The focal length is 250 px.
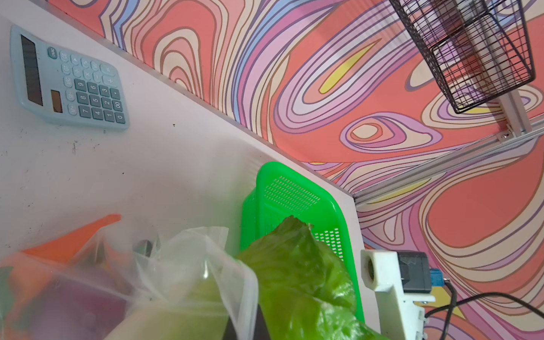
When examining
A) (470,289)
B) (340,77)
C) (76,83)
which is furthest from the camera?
(470,289)

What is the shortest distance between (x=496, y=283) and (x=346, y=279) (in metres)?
0.750

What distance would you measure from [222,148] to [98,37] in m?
0.305

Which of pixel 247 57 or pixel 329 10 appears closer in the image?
pixel 329 10

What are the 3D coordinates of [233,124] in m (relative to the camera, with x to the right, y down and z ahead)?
(-0.101, -0.107, 0.635)

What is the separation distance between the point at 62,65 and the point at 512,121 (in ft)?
3.068

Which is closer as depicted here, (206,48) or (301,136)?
(206,48)

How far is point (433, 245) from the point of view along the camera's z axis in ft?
2.522

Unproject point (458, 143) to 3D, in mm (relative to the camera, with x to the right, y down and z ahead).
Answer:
(517, -69, 784)

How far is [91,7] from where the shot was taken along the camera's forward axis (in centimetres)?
42.1

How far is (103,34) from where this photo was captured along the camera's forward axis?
17.92 inches

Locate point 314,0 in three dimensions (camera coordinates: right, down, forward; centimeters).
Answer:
(7.1, -27.8, 46.3)

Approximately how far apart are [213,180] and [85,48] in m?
0.308

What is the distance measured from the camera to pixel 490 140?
760 mm

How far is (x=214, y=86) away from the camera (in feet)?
1.870

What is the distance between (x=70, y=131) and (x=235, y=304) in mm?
387

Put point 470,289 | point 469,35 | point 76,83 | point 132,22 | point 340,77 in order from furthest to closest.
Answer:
point 470,289 → point 340,77 → point 469,35 → point 132,22 → point 76,83

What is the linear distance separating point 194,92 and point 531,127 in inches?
31.88

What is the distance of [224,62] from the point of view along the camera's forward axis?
531 mm

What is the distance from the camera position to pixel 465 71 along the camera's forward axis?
54.8 centimetres

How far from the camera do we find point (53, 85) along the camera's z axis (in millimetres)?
318

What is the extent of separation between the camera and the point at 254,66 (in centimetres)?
54.6

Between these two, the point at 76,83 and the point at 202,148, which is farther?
the point at 202,148
